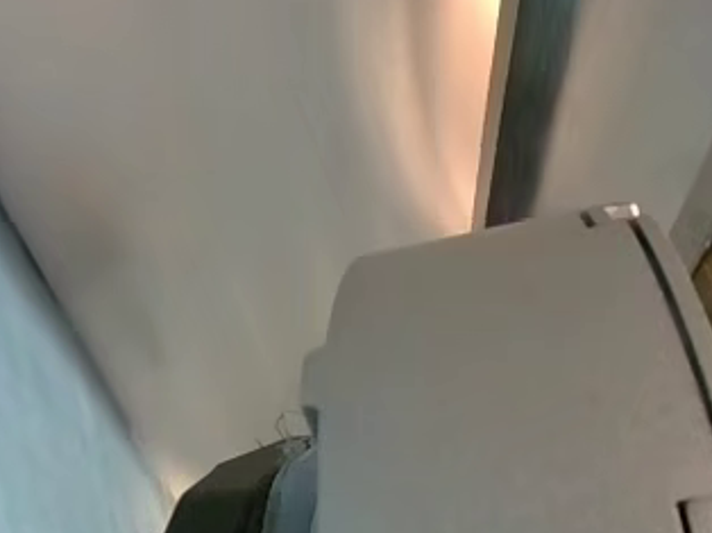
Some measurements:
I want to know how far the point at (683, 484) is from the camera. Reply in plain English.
Estimated at 0.064m.
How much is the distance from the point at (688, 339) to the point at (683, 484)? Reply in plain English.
roughly 0.013m
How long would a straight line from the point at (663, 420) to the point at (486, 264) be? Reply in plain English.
Roughly 0.024m in a straight line.
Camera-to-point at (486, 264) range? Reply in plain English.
The point at (486, 264) sits about 0.085m away.
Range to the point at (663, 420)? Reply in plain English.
Somewhere near 0.068m.
